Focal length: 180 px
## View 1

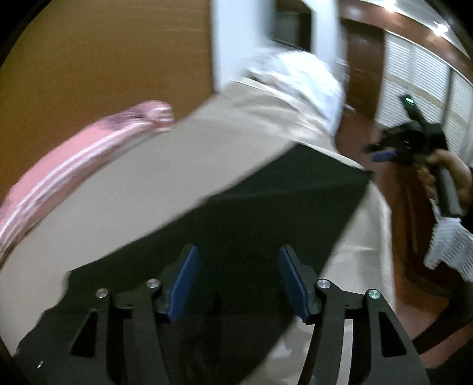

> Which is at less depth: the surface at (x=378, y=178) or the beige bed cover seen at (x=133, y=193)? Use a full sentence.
In the comparison between the surface at (x=378, y=178) and the beige bed cover seen at (x=133, y=193), the closer to the camera is the beige bed cover seen at (x=133, y=193).
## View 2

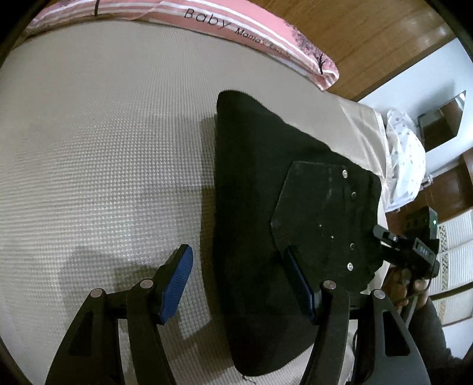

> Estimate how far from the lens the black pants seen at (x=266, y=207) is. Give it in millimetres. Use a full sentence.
Relative to the camera, the black pants seen at (x=266, y=207) sit at a depth of 129 millimetres.
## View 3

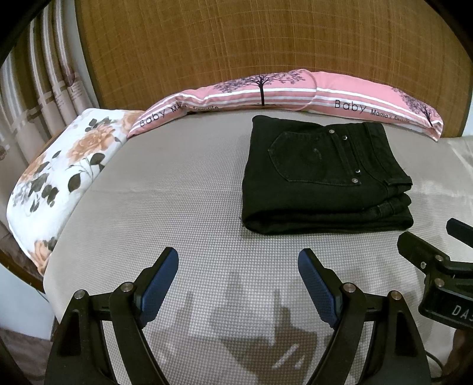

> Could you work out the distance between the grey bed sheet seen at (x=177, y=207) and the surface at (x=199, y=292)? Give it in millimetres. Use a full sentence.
The direct distance between the grey bed sheet seen at (x=177, y=207) and the surface at (x=199, y=292) works out to 134 millimetres.
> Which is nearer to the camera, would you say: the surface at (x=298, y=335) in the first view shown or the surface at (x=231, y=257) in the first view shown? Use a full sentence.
Looking at the surface at (x=298, y=335) in the first view shown and the surface at (x=231, y=257) in the first view shown, the camera sits closer to the surface at (x=298, y=335) in the first view shown.
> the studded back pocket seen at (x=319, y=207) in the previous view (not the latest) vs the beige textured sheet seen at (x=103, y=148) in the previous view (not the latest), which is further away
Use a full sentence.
Of the pair the studded back pocket seen at (x=319, y=207) in the previous view (not the latest) and the beige textured sheet seen at (x=103, y=148) in the previous view (not the latest), the one farther out is the studded back pocket.
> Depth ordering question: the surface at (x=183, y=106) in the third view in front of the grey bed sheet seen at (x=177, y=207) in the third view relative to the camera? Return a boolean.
False
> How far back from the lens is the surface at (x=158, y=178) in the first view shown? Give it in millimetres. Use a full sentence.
The surface at (x=158, y=178) in the first view shown is at a depth of 334 millimetres.
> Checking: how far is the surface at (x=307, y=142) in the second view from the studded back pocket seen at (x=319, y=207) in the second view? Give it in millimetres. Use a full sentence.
The real-world distance between the surface at (x=307, y=142) in the second view and the studded back pocket seen at (x=319, y=207) in the second view is approximately 66 millimetres.
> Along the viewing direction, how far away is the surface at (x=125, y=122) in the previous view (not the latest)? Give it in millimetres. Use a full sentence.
The surface at (x=125, y=122) in the previous view (not the latest) is at a depth of 136 millimetres.
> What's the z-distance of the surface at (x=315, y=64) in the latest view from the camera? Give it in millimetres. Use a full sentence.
The distance from the camera to the surface at (x=315, y=64) in the latest view is 446 millimetres.
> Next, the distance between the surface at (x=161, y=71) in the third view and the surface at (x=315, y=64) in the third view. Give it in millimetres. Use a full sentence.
The actual distance between the surface at (x=161, y=71) in the third view and the surface at (x=315, y=64) in the third view is close to 581 millimetres.
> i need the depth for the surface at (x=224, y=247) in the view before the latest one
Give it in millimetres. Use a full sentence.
Seen from the camera, the surface at (x=224, y=247) in the view before the latest one lies at a depth of 122 millimetres.
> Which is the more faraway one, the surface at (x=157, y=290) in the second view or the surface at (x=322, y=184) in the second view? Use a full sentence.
Given the surface at (x=157, y=290) in the second view and the surface at (x=322, y=184) in the second view, the farther one from the lens is the surface at (x=322, y=184) in the second view.
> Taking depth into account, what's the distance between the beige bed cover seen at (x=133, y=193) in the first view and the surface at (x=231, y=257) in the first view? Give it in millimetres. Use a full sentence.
The beige bed cover seen at (x=133, y=193) in the first view and the surface at (x=231, y=257) in the first view are 232 millimetres apart.
